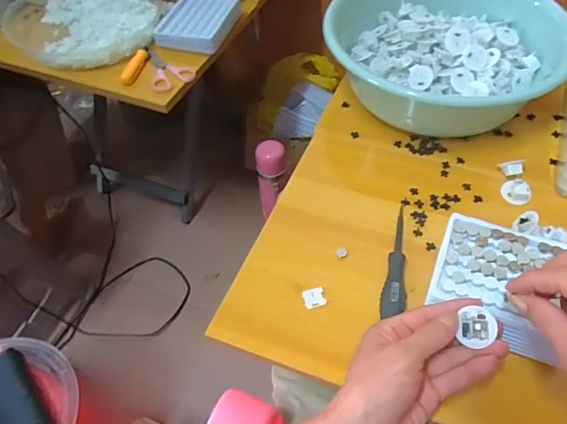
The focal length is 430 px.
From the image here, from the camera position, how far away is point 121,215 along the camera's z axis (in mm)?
1117

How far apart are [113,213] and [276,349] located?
830mm

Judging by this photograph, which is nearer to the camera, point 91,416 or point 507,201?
point 507,201

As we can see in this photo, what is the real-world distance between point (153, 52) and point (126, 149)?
0.489 m

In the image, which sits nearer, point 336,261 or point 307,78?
point 336,261

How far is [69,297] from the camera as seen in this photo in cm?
93.2

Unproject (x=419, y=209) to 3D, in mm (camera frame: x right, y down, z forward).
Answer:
(154, -2, 478)

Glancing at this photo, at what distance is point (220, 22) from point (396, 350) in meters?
0.576

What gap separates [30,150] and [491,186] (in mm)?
863

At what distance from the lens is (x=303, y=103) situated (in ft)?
3.495

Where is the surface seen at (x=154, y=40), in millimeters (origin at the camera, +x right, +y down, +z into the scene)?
(-196, -263, 702)

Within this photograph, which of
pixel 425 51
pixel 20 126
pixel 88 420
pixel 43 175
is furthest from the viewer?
pixel 43 175

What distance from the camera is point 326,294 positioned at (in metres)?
0.428

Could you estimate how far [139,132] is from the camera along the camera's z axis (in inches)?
44.61

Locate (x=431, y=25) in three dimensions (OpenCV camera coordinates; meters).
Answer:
(0.200, -0.250, 0.583)

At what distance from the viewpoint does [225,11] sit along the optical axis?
70.9 centimetres

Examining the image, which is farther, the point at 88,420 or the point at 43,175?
the point at 43,175

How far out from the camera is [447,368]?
0.325 metres

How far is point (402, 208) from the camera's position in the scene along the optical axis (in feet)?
1.563

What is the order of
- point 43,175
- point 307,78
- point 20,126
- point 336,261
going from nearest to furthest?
point 336,261 < point 20,126 < point 43,175 < point 307,78

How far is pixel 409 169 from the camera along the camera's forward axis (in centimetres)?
51.6

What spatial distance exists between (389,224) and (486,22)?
35.2 cm

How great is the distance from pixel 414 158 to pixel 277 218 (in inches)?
7.46
